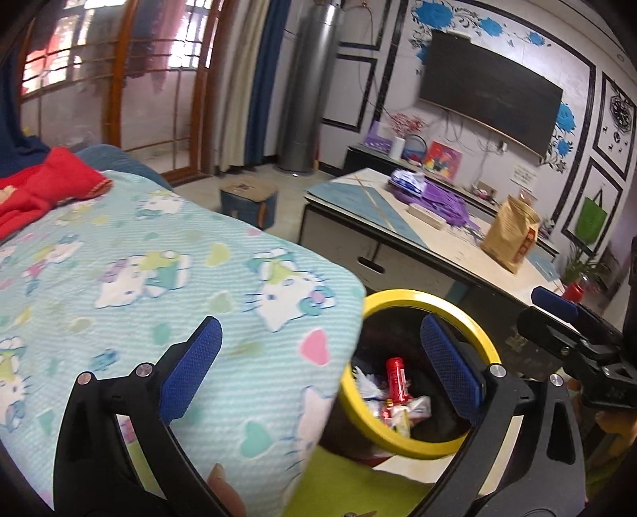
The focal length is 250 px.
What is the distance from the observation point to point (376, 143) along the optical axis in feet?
6.613

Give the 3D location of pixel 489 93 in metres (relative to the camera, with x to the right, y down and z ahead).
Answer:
(1.403, -1.318, 1.315)

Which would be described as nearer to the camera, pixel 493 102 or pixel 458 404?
pixel 458 404

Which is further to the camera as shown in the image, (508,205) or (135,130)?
(135,130)

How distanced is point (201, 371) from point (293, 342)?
0.396 feet

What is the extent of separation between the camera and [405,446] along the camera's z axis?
17.9 cm

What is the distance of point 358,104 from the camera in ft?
6.664

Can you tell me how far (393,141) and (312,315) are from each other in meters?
1.958

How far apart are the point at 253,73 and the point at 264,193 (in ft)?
3.786

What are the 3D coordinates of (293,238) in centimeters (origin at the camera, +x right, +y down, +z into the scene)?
(-14.2, -8.7, 139.5)

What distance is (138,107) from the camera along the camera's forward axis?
116.9cm

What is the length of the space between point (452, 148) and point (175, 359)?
227.8 centimetres

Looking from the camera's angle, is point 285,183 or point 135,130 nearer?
point 135,130

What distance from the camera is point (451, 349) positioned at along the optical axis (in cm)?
8.3

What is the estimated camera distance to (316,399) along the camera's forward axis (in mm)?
170

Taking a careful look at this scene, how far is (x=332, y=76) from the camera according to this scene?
1.986 meters

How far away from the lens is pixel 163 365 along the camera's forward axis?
0.069m

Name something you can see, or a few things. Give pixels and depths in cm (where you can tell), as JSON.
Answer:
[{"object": "red garment", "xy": [43, 187]}, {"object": "cartoon-print blanket", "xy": [159, 278], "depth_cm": 23.0}, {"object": "yellow-rimmed bin", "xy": [477, 338], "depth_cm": 32.4}]
